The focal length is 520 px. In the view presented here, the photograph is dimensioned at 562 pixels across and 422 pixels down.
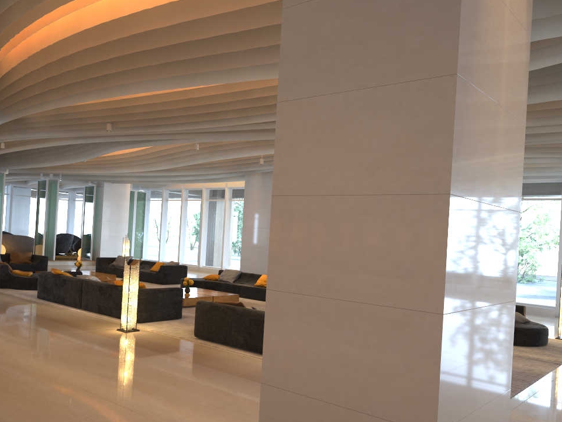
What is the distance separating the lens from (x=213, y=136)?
34.3ft

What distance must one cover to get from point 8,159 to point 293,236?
18.2m

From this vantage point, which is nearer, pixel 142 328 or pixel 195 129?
pixel 142 328

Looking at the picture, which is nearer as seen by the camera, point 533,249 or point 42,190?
point 533,249

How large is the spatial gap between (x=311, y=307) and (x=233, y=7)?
3439mm

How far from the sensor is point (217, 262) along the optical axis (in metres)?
21.3

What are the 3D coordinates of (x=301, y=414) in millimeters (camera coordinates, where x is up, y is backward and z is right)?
(-1268, -3176, 127)

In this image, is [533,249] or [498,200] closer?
[498,200]

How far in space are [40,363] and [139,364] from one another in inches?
43.4

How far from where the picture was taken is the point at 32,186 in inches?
1071

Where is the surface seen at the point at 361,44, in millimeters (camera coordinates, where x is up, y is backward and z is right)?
(980, -3103, 475)

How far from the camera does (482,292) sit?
3050 mm

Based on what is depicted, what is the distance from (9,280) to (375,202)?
12074mm

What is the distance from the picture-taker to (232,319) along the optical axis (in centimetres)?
726

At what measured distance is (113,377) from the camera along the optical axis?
5.57 meters

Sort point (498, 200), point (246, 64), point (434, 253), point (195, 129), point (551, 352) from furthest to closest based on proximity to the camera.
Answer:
point (195, 129), point (551, 352), point (246, 64), point (498, 200), point (434, 253)

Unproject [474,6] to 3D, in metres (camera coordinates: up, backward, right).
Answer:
(1.11, -2.85, 1.06)

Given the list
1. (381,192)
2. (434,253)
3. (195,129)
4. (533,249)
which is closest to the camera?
(434,253)

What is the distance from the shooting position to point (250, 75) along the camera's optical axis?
6.49 meters

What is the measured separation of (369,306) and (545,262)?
12.0 metres

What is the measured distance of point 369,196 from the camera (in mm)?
2981

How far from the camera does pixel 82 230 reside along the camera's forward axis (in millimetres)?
22858

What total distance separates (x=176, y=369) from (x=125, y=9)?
4.06 meters
